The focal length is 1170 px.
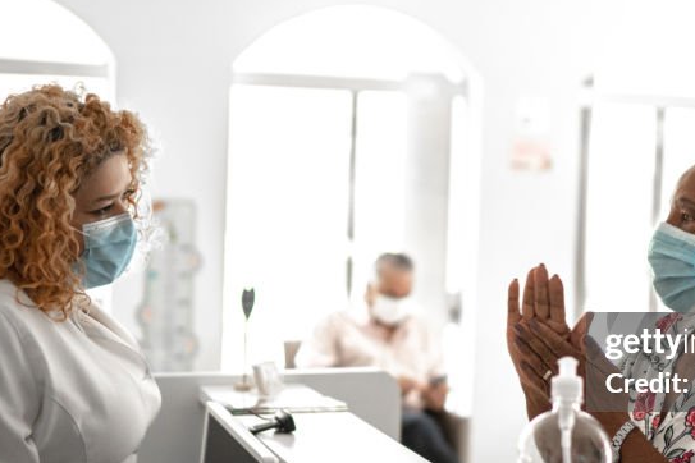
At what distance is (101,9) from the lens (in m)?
4.71

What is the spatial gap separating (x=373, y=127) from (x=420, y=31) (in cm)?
93

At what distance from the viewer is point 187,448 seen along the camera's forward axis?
8.44 ft

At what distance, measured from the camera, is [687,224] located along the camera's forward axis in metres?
1.54

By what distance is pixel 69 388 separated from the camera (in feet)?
5.66

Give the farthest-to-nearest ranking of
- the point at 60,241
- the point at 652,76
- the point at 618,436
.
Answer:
the point at 652,76, the point at 60,241, the point at 618,436

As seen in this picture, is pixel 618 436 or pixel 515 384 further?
pixel 515 384

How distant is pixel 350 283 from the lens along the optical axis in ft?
19.9

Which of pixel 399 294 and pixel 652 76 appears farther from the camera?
pixel 652 76

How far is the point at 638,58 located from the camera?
5952 mm

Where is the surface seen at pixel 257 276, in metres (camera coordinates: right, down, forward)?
(-0.45, 0.23, 5.96)

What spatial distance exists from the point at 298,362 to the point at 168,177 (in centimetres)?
95

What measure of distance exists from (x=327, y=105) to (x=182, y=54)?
1182 mm

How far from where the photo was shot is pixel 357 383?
8.86 feet

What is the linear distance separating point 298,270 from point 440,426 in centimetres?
125

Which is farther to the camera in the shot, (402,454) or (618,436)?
(402,454)

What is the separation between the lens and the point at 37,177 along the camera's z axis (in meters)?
1.76

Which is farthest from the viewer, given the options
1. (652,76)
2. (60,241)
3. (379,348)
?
(652,76)

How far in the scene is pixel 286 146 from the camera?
5.84m

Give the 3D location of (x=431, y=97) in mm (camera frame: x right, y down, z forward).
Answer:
(435, -689, 6013)

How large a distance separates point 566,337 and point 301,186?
15.0 ft

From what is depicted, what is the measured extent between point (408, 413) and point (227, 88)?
1551 millimetres

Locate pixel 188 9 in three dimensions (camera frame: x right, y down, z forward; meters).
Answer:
(-0.64, -0.90, 4.81)
